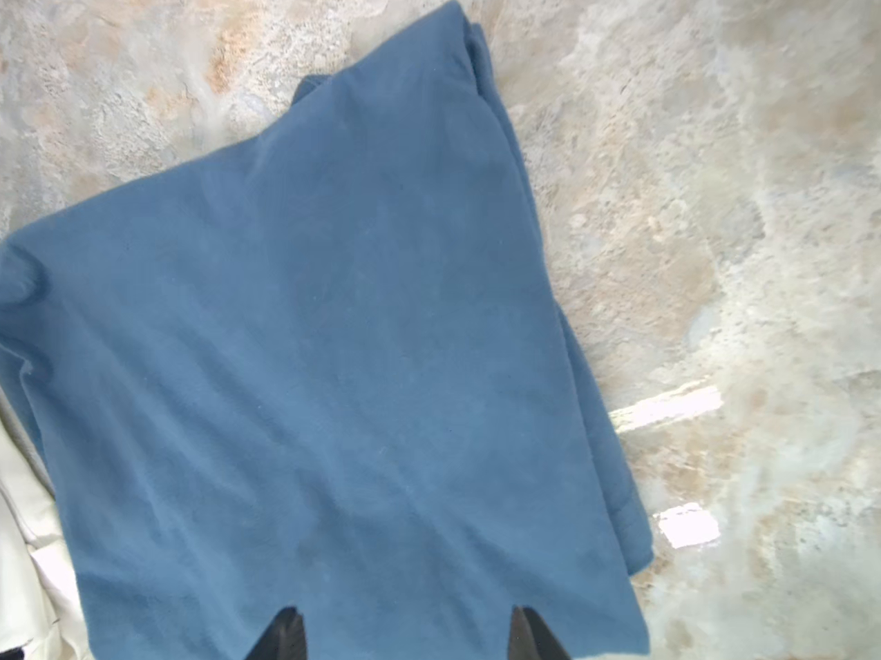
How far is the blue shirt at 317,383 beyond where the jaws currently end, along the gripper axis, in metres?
0.100
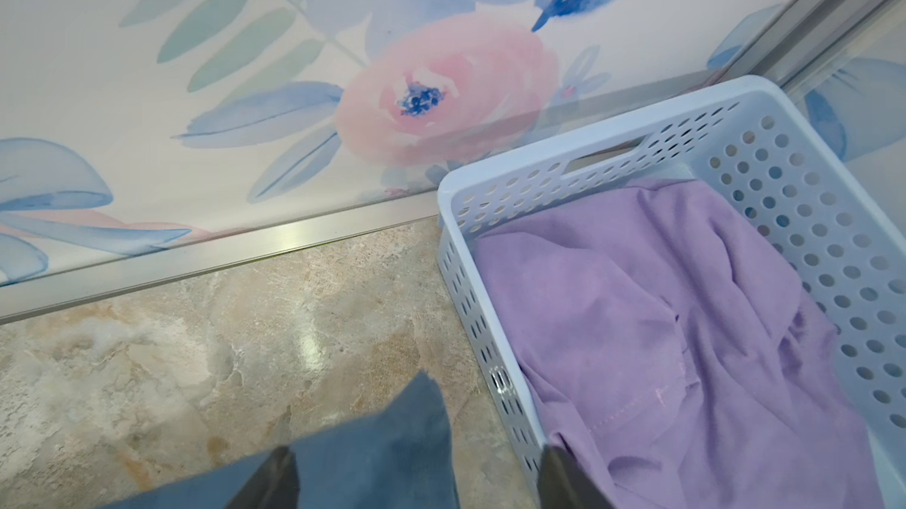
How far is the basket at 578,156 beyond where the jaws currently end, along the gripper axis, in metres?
0.186
